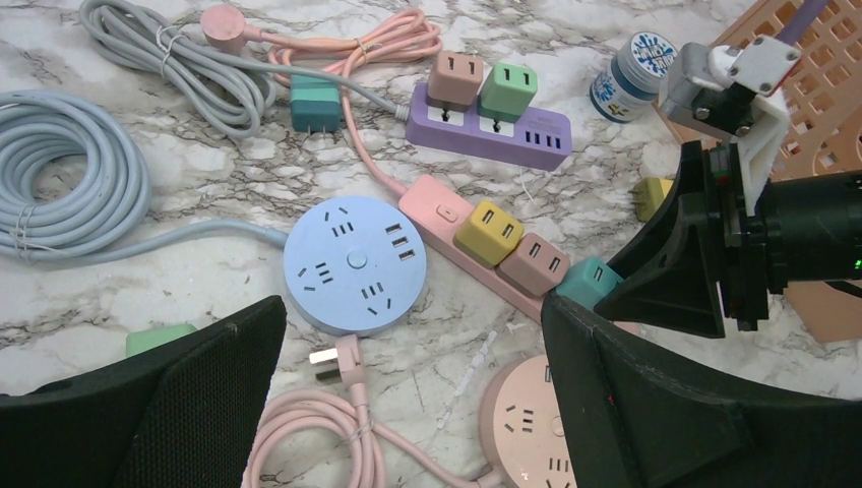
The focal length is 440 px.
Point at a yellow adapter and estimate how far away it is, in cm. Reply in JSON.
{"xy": [489, 234], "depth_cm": 31.9}
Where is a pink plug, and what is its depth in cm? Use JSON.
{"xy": [229, 33], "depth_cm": 36.6}
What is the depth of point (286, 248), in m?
0.32
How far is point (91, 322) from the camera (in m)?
0.30
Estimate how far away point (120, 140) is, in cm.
30.1
